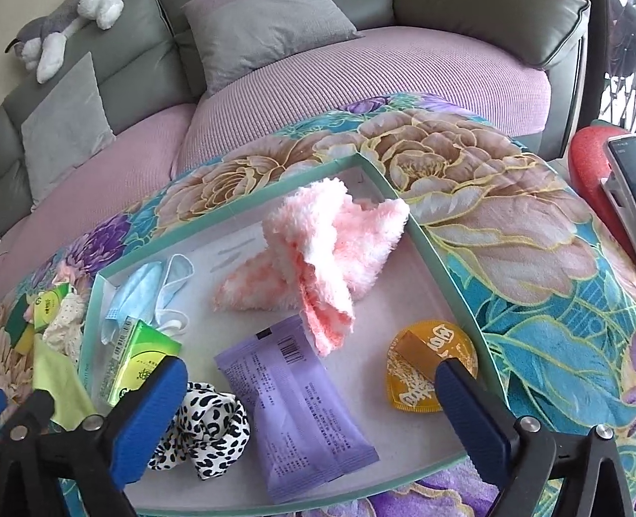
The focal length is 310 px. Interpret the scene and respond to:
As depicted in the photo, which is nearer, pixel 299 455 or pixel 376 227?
pixel 299 455

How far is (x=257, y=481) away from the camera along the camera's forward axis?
0.140 meters

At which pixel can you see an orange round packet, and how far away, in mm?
[428,360], 140 mm

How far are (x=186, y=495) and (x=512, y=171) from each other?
348 mm

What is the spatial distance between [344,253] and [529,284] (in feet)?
0.390

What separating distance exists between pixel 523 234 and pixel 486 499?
16.6cm

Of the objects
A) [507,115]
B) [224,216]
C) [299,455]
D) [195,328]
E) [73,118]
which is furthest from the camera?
[73,118]

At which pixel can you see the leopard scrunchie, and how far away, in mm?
[204,431], 135 mm

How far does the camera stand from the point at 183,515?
116mm

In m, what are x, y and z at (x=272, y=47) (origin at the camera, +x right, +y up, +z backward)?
(-0.103, 0.509, -0.600)

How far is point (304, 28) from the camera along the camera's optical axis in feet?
1.931

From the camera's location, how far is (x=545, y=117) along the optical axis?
19.47 inches

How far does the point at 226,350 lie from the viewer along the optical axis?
0.184m

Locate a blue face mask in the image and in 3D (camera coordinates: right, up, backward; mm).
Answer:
[139, 287], at (-147, -23, -219)

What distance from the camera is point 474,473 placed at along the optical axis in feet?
0.378

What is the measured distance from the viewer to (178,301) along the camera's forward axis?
0.787 ft

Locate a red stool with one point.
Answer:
[596, 176]

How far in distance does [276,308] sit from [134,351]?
0.103 metres

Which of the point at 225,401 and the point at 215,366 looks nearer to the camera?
the point at 225,401

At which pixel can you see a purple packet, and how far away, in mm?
[297, 411], 145 mm

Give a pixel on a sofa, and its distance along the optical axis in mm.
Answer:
[352, 68], 475 mm

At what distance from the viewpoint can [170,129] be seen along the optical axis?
637 millimetres

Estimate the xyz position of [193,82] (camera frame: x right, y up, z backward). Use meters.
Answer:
(-0.387, 0.560, -0.787)
